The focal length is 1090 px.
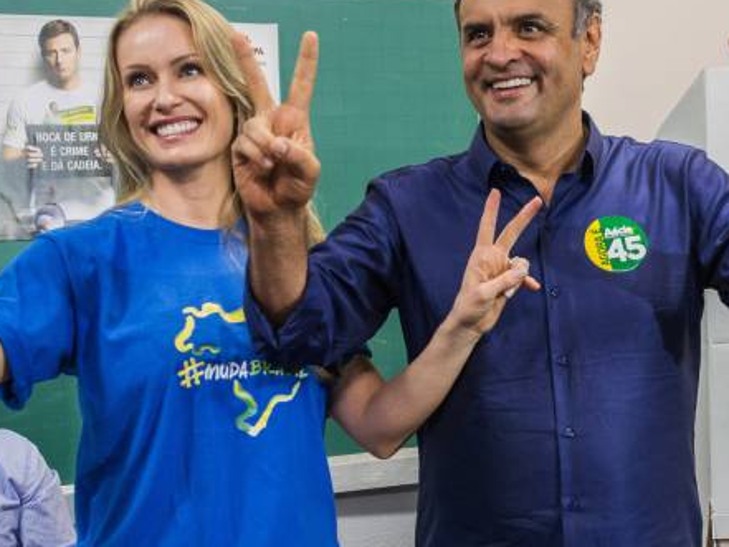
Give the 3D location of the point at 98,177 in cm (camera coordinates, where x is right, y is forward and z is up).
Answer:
(-58, 239, 21)

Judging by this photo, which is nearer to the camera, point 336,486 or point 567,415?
point 567,415

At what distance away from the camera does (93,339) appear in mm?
1287

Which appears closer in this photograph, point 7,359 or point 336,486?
point 7,359

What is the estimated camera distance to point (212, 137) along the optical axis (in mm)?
1364

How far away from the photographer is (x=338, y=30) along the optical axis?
2602 mm

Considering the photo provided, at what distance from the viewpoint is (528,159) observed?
1.52 m

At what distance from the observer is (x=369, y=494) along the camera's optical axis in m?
2.68

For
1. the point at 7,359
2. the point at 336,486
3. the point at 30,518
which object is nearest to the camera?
the point at 7,359

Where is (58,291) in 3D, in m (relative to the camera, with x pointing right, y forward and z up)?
(-0.35, 1.26, -0.02)

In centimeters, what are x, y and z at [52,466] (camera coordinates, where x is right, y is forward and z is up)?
(-68, 239, -42)

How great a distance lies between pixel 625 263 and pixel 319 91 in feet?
4.34

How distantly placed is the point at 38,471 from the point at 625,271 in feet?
4.47

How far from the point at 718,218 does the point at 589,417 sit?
1.04ft

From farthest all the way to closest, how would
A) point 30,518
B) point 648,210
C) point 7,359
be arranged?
point 30,518 > point 648,210 > point 7,359

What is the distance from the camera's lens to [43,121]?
2.33m

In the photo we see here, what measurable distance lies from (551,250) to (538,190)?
0.10 metres

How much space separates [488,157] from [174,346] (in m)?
0.51

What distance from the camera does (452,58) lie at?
2.72 meters

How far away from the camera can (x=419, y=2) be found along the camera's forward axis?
2.68m

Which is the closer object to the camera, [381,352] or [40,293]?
[40,293]

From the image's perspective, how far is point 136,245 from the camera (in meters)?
1.31

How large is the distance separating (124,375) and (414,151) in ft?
5.13
